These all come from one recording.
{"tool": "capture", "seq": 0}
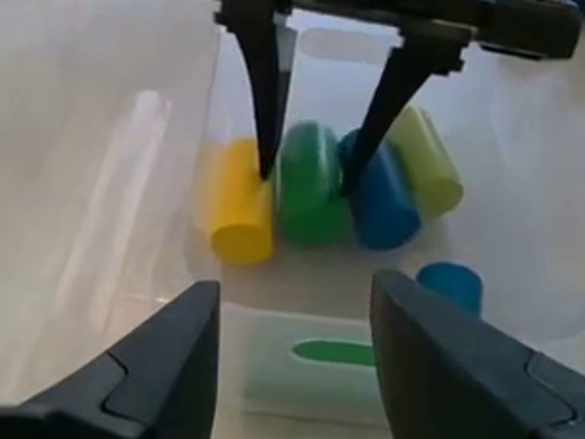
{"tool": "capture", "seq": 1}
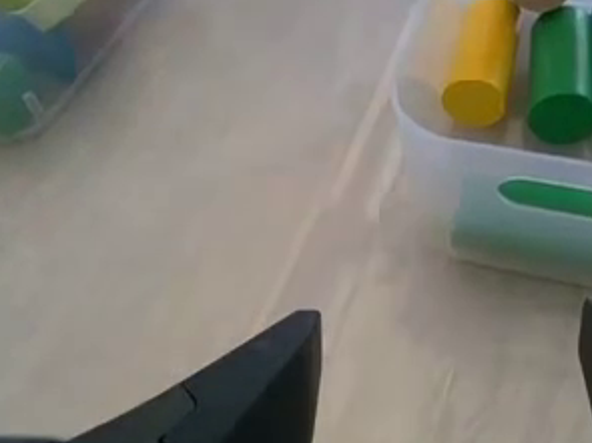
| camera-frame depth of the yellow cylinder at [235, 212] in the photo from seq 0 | 11in |
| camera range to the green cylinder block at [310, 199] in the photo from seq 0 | 12in |
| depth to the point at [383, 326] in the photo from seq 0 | 4in |
